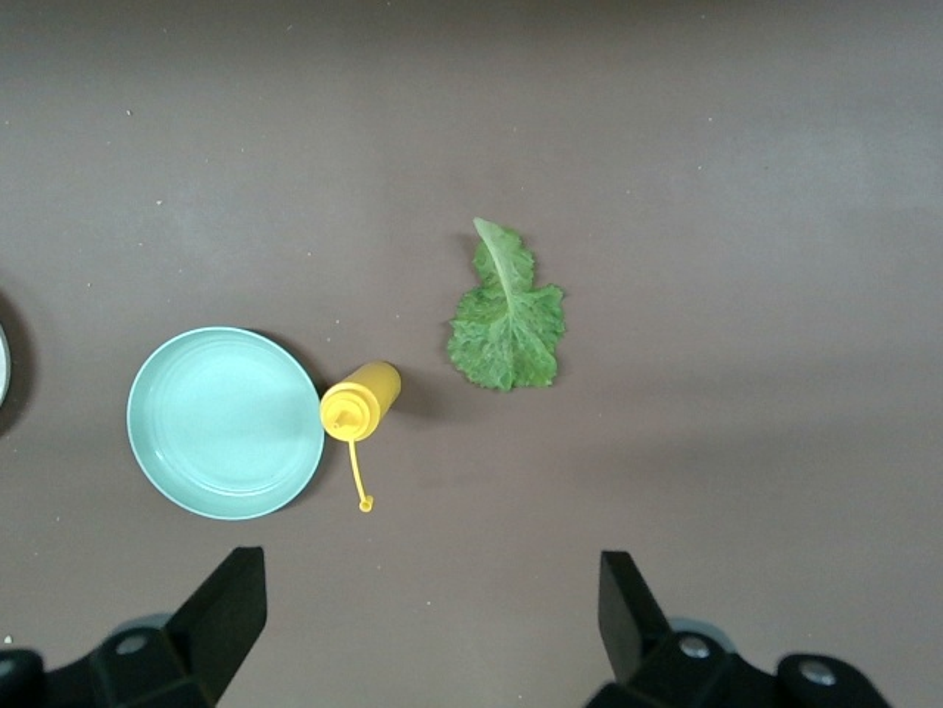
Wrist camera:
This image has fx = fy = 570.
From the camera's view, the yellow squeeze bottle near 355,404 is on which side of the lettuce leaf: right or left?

left

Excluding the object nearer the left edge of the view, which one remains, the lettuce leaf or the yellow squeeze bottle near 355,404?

the lettuce leaf

